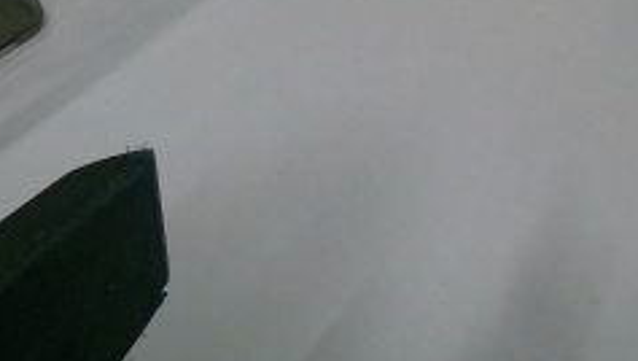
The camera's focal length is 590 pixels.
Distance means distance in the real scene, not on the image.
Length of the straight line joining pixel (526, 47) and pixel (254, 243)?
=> 118 mm
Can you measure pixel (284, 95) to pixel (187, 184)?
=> 42 mm
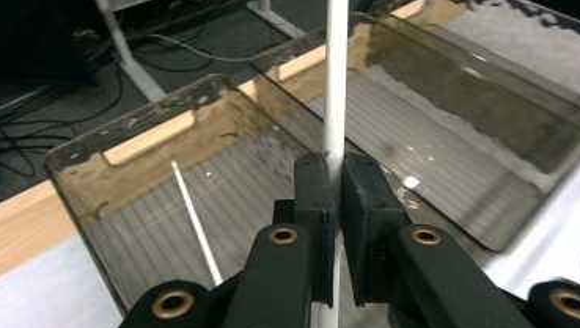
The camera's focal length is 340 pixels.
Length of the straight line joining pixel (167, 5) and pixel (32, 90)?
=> 794 mm
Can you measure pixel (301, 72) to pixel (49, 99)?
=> 1454 mm
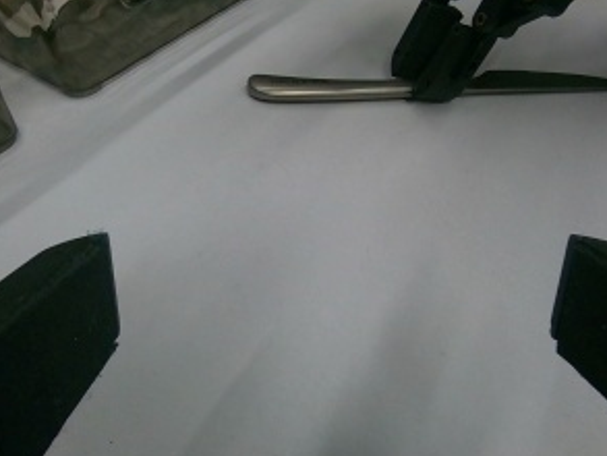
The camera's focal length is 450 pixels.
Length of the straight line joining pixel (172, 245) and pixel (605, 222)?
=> 185 mm
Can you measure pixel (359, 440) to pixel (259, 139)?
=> 131 mm
